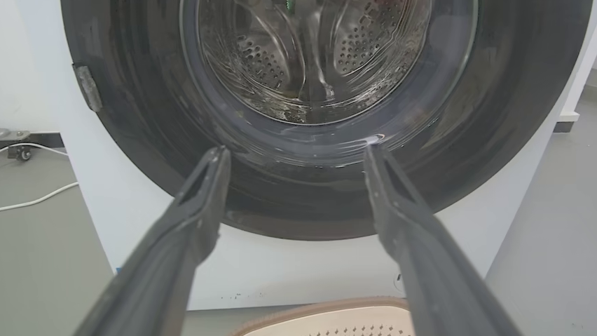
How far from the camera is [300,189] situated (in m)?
0.429

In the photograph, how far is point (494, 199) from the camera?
1.630 feet

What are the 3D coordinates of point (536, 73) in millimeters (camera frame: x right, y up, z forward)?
(244, 97, 339)

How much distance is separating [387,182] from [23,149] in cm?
125.4

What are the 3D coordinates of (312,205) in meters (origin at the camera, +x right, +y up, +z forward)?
(0.018, -0.045, 0.437)

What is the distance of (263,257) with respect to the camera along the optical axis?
1.756ft

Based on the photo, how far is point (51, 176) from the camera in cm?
96.2

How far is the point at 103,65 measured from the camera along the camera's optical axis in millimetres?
321

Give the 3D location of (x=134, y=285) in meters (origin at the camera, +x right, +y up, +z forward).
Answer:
(-0.032, -0.023, 0.070)

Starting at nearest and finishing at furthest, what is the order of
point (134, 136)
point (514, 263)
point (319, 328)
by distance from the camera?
point (134, 136) → point (319, 328) → point (514, 263)

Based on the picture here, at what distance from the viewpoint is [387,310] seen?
0.489m

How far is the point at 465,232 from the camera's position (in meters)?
0.534

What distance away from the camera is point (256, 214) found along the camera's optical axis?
43.6 cm

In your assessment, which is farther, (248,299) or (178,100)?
(248,299)

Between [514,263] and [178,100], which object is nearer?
[178,100]

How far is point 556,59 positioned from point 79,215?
960mm

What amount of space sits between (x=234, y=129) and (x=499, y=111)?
30.3 cm

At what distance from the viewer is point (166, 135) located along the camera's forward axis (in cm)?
37.6

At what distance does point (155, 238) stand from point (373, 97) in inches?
16.19

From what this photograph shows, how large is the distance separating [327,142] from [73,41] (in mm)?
298

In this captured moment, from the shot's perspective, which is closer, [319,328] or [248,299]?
[319,328]

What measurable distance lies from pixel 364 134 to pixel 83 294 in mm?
601

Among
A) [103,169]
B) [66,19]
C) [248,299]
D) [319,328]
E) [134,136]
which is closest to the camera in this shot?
[66,19]
